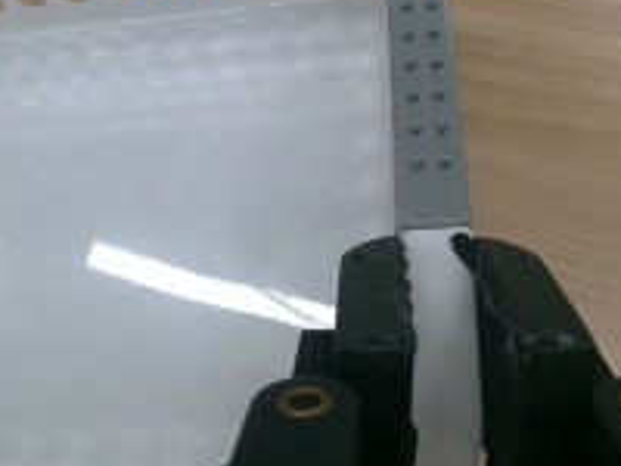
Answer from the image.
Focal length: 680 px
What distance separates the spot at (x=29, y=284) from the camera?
200 mm.
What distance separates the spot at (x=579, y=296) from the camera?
165 mm.
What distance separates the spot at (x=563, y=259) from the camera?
170 mm.
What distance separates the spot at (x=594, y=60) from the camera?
192 mm.
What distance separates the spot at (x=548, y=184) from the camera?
180 mm.
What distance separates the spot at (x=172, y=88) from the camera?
212 mm.
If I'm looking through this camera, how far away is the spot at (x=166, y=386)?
178 mm.
